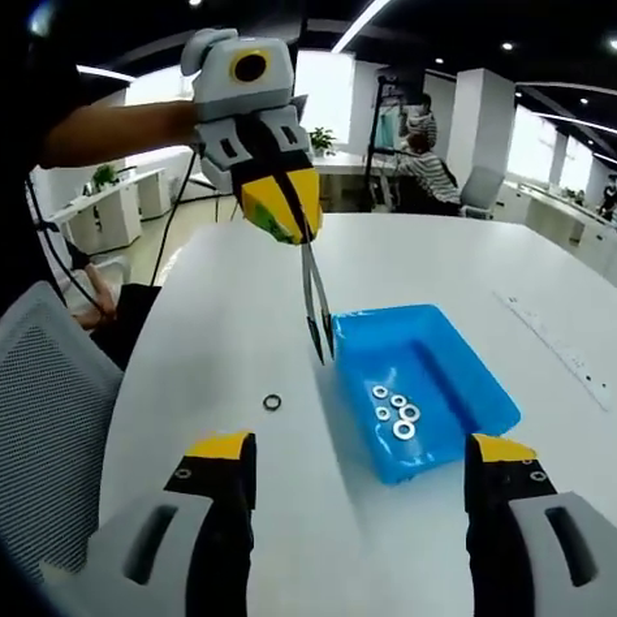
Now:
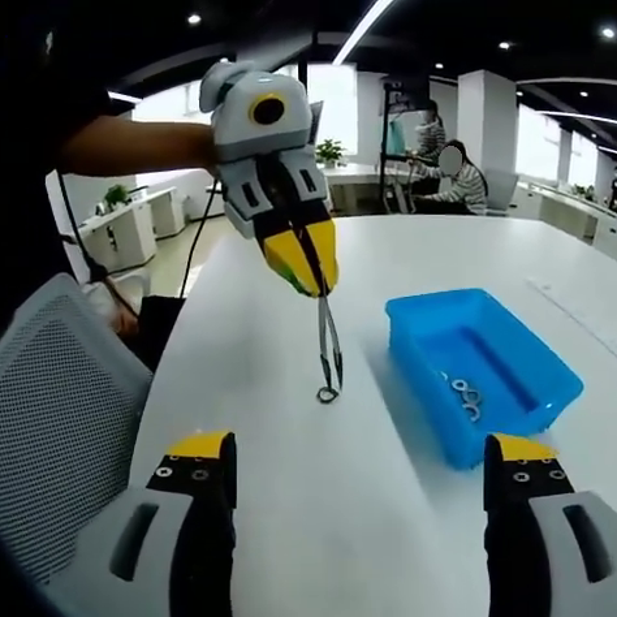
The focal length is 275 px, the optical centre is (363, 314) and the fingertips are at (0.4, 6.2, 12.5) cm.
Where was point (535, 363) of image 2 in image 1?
[477, 386]
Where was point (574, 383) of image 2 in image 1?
[512, 410]
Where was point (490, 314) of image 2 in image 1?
[438, 330]
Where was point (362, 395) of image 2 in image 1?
[303, 404]
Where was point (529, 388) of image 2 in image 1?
[470, 408]
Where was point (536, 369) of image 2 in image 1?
[477, 390]
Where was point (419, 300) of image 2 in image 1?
[366, 315]
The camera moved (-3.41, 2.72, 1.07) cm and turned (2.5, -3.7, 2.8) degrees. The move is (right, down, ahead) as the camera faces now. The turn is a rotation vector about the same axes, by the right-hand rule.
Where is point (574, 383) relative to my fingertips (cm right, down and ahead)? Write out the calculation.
Match in image 1: (512, 410)
Lens distortion: noticeable, but triangulation still works here
With the camera's turn undone = (512, 410) rotated by (-2.5, 3.7, -2.8) degrees = (544, 419)
Shift in y = 419 - 383 = 36 px
Pixels from centre = 419 - 314 = 105 px
Depth = (focal length × move down - pixels from centre × move ahead) / shift = (275 × 2.72 - 105 × 1.07) / 36 = (748 - 112.35) / 36 = 635.65 / 36 = 17.7 cm
Right of the camera ≈ 17.8 cm
Down from the camera ≈ 5.8 cm
Offset = (right, down, depth) - fingertips = (17.8, 5.8, 17.7) - (0.4, 6.2, 12.5) = (17.4, -0.4, 5.2) cm
If I closed now, would that point be between the fingertips? no
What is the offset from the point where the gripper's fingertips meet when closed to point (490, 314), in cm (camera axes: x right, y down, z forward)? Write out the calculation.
Match in image 1: (438, 330)
Lens distortion: too large to triangulate
Depth ≈ 28.0 cm
Right of the camera ≈ 13.9 cm
Down from the camera ≈ 0.0 cm
Offset = (right, down, depth) - fingertips = (13.9, 0.0, 28.0) - (0.4, 6.2, 12.5) = (13.5, -6.2, 15.5) cm
If I closed now, would that point be between the fingertips? no
